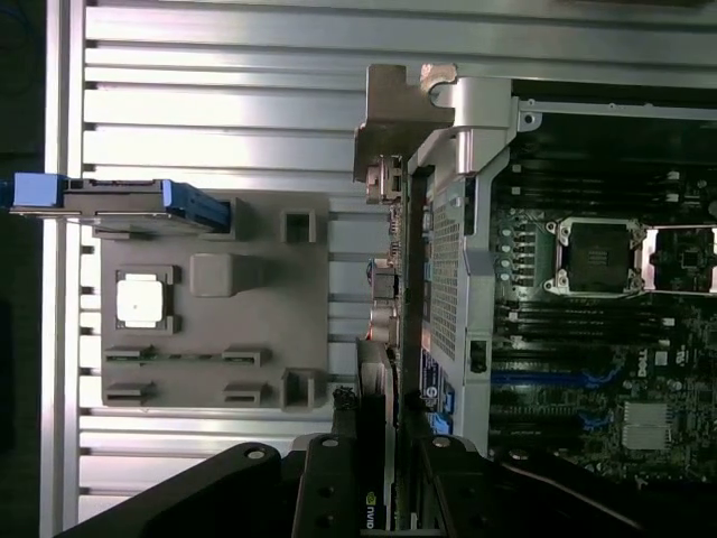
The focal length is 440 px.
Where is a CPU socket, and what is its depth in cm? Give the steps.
Location: (596, 249)
Opposite edges: (592, 296), (594, 219)
Size in pixels = sqrt((594 - 592)^2 + (296 - 219)^2) = 77 px
Actual size ≈ 7.3 cm
Distance = focal length * actual size / size in pixels = 440 * 7.3 / 77 = 41.7 cm
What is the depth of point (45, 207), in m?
0.273
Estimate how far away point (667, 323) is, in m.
0.403
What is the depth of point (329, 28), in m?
0.429
